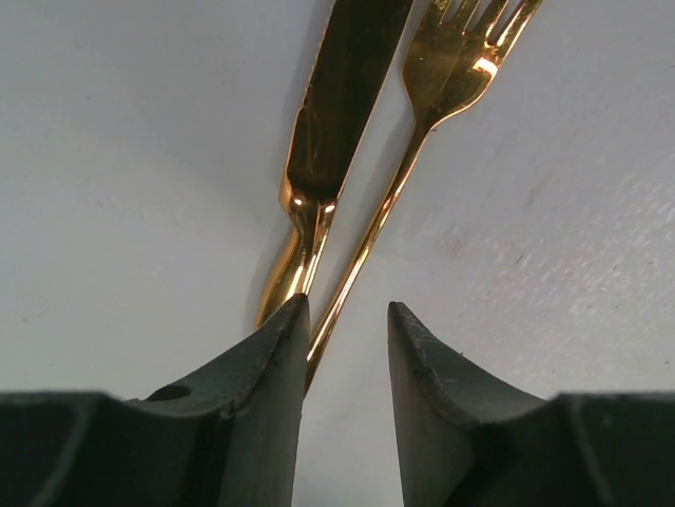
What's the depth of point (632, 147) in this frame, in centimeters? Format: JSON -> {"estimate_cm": 12.8}
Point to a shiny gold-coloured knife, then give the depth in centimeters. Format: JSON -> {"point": [333, 116], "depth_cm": 12.7}
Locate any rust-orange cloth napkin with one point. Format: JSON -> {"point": null}
